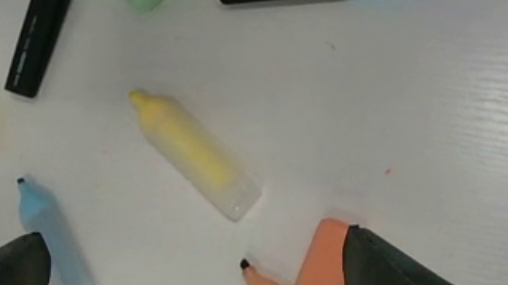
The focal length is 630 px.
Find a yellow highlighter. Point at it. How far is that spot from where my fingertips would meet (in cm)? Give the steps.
Where the fingertips would meet: pixel (194, 245), depth ~ 14.9 cm
Yellow highlighter: pixel (175, 134), depth ~ 35.5 cm
Ahead = object depth - fingertip depth = 35.5 - 14.9 = 20.6 cm
Right of the fingertips ~ -1.8 cm
Down from the fingertips ~ -3.6 cm
Distance = sqrt(ahead**2 + right**2 + down**2) = sqrt(20.6**2 + (-1.8)**2 + (-3.6)**2) = 21.0 cm
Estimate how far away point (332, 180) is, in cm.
32.7
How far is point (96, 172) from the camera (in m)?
0.387
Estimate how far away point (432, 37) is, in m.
0.318
